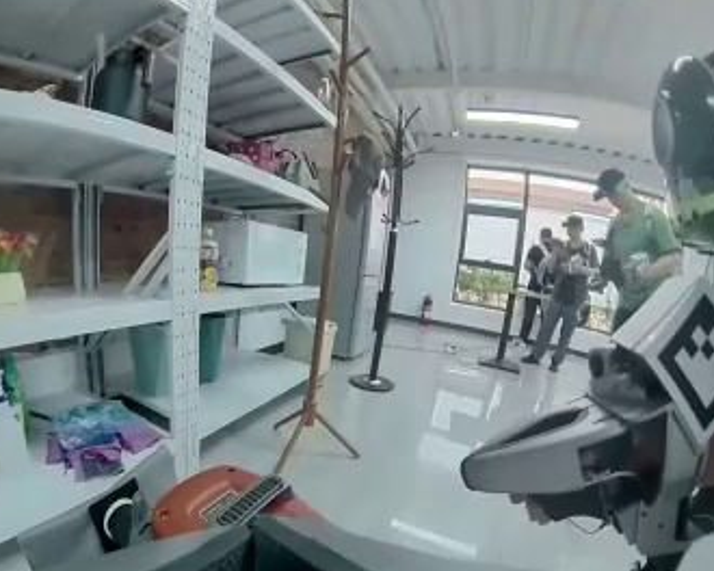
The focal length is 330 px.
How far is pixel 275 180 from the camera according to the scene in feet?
3.905

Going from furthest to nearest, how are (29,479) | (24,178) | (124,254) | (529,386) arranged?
(529,386) > (124,254) > (24,178) > (29,479)

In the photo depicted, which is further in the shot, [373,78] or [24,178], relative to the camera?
[373,78]

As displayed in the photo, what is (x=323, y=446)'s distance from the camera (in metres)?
1.230

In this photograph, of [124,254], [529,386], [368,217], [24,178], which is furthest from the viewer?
[529,386]

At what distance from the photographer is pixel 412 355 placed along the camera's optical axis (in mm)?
3160

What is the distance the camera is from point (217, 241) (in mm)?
1239

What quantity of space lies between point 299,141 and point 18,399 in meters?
2.607

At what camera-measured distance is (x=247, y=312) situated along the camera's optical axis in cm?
203.1

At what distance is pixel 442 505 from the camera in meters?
1.000

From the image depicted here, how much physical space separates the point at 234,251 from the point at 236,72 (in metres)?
0.693

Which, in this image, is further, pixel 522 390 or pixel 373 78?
pixel 373 78

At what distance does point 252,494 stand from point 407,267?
207.36 inches

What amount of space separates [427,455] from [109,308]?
4.398 feet

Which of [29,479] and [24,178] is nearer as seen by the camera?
[29,479]

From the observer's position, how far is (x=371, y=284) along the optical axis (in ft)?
9.100

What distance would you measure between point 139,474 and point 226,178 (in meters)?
0.950

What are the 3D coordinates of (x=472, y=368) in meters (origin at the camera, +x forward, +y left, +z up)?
(3.061, -1.096, -0.727)

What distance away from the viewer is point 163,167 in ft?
3.012

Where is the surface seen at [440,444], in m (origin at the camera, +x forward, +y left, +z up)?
(1.459, -0.424, -0.717)

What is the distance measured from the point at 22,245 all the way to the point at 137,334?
0.537 metres

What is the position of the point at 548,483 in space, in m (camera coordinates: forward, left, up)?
(0.173, -0.124, -0.109)

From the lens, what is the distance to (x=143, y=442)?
70.2 cm
